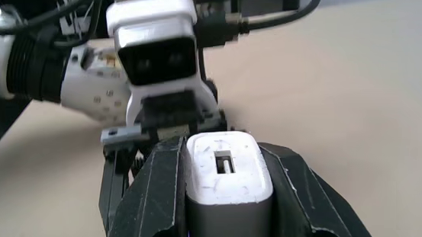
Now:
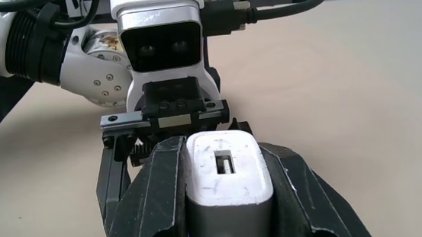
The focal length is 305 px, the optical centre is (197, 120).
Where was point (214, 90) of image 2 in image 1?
[211, 101]
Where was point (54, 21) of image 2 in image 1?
[53, 41]
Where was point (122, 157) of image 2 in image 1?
[123, 170]
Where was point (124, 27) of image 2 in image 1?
[120, 43]
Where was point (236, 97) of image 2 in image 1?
[234, 106]
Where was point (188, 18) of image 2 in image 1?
[182, 32]
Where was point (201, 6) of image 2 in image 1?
[194, 20]
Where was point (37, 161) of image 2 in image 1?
[38, 179]
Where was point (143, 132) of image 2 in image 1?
[142, 145]
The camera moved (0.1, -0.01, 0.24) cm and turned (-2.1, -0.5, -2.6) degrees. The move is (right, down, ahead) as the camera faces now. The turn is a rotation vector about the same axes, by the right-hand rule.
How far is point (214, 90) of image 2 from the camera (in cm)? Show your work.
Match in image 1: (211, 101)
Lens distortion: small
Corrected for the turn = (211, 101) rotated by (2.1, 0.5, 2.6) degrees = (215, 90)
Shift in x = 215 - 214 = 1 px, too small to triangulate
Depth ≈ 19.8 cm
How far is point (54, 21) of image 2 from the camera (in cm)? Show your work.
Match in image 1: (53, 41)
Lens distortion: small
Corrected for the turn = (53, 41) rotated by (2.1, 0.5, 2.6) degrees = (59, 23)
Shift in x = 59 - 54 = 5 px, too small to triangulate
Depth ≈ 23.9 cm
